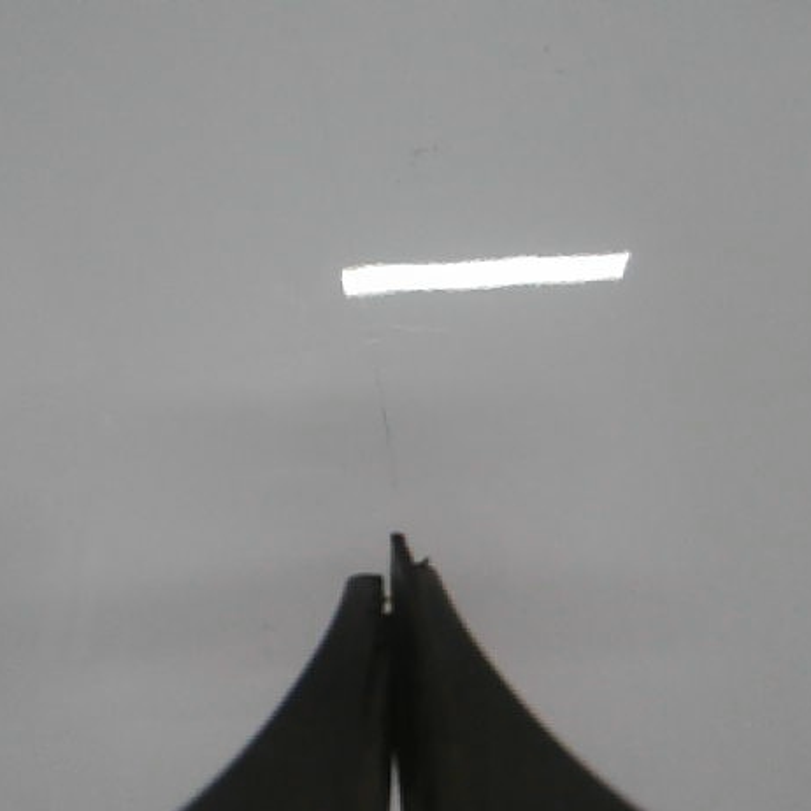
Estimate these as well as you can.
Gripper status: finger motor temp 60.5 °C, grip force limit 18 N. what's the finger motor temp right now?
The finger motor is at 60.5 °C.
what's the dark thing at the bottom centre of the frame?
the gripper's dark tapered fingers
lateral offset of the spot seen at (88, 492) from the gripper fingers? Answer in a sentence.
The lateral offset of the spot seen at (88, 492) from the gripper fingertips is 114 mm to the left.
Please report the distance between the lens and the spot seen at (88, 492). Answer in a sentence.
The camera is separated from the spot seen at (88, 492) by 325 mm.
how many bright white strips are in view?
one
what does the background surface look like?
plain, smooth light grey with faint marks
